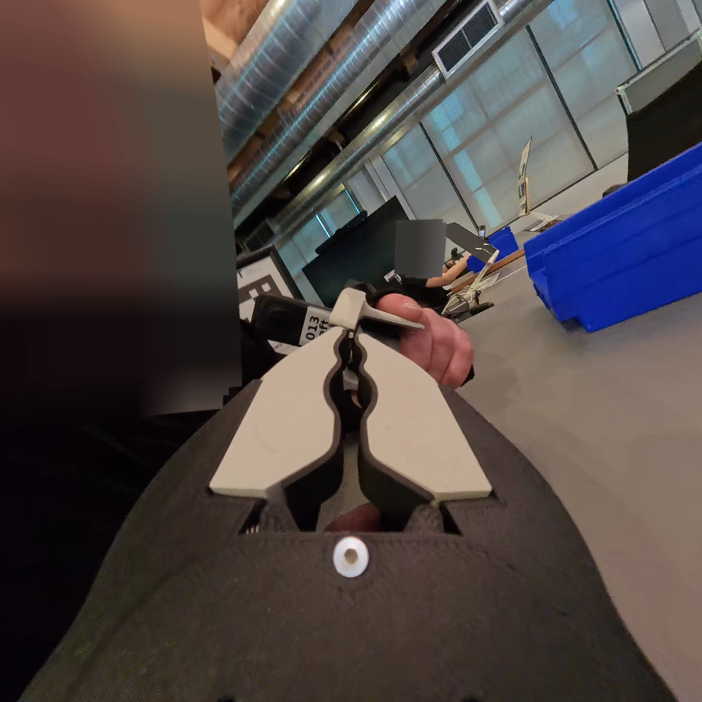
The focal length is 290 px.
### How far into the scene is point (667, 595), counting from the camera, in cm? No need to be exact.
11 cm

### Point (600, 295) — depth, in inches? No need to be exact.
12 in

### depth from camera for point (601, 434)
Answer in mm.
193 mm

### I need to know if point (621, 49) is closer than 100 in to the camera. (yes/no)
No

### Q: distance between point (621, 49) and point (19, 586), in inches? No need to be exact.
237 in

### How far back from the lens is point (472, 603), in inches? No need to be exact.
2 in

